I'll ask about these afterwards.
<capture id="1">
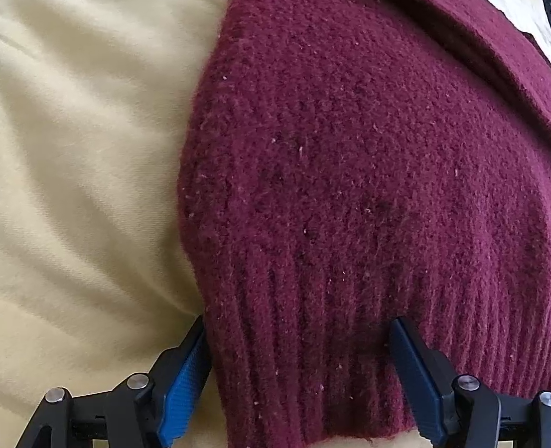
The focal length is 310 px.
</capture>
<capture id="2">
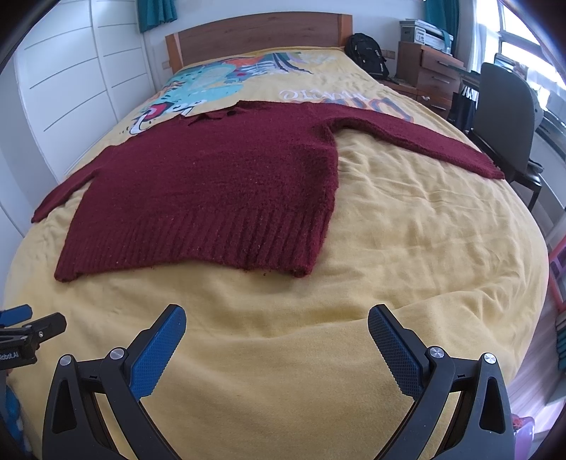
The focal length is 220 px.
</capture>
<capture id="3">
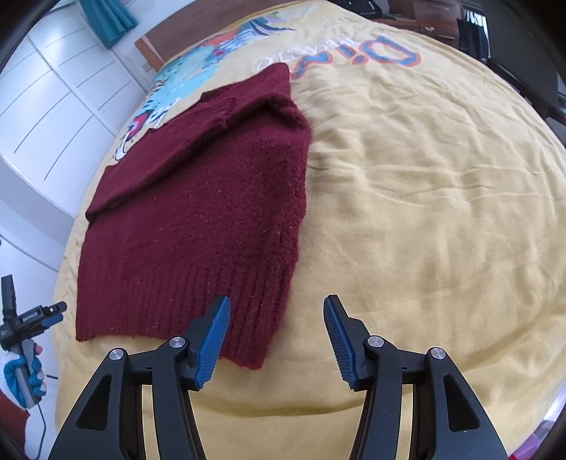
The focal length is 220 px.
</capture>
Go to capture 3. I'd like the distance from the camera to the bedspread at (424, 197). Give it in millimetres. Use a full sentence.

Along the camera's viewing axis, the bedspread at (424, 197) is 147mm out.

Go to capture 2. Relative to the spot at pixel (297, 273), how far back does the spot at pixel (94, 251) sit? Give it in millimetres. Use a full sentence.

The camera's distance to the spot at pixel (94, 251) is greater than its distance to the spot at pixel (297, 273) by 33mm.

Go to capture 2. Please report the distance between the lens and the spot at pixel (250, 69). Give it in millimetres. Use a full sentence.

The spot at pixel (250, 69) sits 1004mm from the camera.

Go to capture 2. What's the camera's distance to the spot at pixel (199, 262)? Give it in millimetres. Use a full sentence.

The z-distance from the camera to the spot at pixel (199, 262) is 206mm.

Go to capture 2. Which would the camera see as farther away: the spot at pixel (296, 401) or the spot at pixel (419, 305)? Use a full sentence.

Measured from the camera, the farther of the spot at pixel (296, 401) and the spot at pixel (419, 305) is the spot at pixel (419, 305).

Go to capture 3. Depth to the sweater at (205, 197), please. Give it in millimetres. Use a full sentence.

From where the picture was taken, the sweater at (205, 197) is about 220mm away.

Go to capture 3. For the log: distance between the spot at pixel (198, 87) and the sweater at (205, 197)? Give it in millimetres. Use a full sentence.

The actual distance between the spot at pixel (198, 87) and the sweater at (205, 197) is close to 522mm.

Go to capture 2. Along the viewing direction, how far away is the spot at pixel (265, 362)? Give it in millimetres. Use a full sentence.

Seen from the camera, the spot at pixel (265, 362) lies at a depth of 143mm.

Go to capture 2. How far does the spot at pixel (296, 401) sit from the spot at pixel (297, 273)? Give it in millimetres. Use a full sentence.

Taking depth into account, the spot at pixel (297, 273) and the spot at pixel (296, 401) are 109mm apart.

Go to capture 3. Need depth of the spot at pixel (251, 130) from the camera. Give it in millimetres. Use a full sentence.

Along the camera's viewing axis, the spot at pixel (251, 130) is 240mm out.

